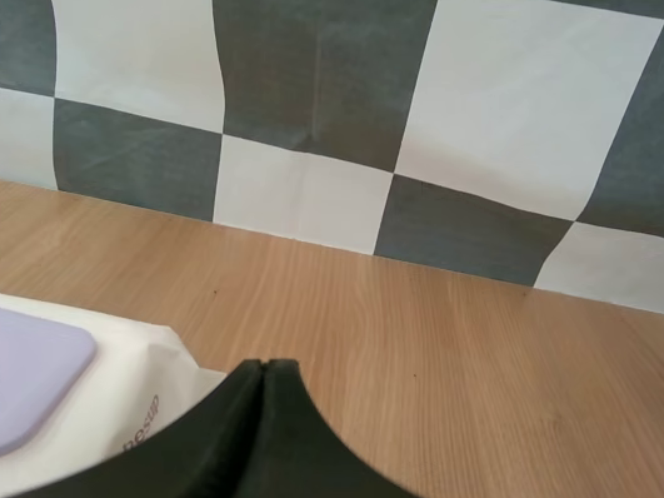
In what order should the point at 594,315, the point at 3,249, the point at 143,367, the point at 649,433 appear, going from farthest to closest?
the point at 594,315, the point at 3,249, the point at 649,433, the point at 143,367

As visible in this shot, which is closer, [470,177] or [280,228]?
[470,177]

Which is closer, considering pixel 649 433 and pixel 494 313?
pixel 649 433

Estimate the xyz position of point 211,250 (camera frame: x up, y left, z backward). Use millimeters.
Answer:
(-2, 102, -409)

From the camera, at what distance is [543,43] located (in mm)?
336

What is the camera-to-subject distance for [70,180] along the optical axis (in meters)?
0.446

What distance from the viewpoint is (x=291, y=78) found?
1.232 feet

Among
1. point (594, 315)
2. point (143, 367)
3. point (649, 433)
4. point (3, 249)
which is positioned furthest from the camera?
point (594, 315)

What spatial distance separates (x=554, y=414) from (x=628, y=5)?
27.6cm

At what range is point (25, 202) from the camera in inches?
16.53

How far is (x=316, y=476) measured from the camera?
0.199ft

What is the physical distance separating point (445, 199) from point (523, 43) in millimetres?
137

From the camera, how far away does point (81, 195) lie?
44.7 cm

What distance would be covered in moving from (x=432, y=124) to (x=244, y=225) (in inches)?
7.58

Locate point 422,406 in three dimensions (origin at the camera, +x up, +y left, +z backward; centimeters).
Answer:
(-9.8, -5.6, -30.4)

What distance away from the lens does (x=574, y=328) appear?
41.2 centimetres

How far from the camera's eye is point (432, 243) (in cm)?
45.0

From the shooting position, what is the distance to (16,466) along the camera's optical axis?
154 mm

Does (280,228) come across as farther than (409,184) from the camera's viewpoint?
Yes

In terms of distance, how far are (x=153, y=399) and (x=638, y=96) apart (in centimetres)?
37.5

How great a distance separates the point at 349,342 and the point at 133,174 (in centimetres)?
25.7

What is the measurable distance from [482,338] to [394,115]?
18.6 centimetres

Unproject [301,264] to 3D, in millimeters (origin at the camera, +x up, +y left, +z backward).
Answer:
(-13, 26, -418)
